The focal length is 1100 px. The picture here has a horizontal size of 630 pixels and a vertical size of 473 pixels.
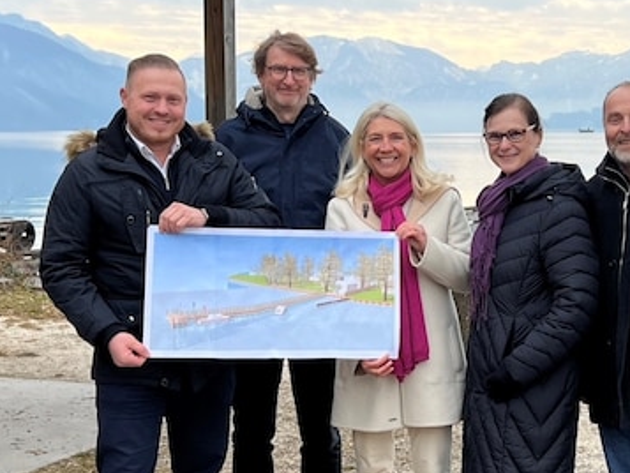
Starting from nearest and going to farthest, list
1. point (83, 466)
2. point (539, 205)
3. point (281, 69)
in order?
point (539, 205) < point (281, 69) < point (83, 466)

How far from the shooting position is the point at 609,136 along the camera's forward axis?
339 centimetres

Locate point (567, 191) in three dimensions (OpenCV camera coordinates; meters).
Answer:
(0.80, -0.14, 3.42)

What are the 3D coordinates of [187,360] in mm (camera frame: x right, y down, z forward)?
(-410, 408, 3704)

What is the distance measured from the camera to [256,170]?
13.8 ft

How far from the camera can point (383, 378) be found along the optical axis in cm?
377

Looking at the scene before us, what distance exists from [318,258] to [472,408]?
0.71 metres

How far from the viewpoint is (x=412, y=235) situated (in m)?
3.58

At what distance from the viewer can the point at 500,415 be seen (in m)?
3.43

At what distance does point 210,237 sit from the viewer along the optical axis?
3665mm

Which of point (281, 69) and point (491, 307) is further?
point (281, 69)

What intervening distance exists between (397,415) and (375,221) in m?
0.67

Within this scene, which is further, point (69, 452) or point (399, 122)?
point (69, 452)

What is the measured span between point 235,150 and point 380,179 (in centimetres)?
74

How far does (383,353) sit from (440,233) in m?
0.45

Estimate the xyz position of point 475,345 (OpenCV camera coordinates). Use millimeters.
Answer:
(516, 349, 3507)

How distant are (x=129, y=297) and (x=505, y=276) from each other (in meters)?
1.22

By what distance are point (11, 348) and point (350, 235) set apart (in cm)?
733

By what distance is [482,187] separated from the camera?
370 cm

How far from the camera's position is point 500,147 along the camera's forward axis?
11.4 feet

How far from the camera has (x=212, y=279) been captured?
367 centimetres

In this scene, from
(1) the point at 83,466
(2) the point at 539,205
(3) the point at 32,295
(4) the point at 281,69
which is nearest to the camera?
(2) the point at 539,205

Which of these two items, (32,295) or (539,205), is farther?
(32,295)
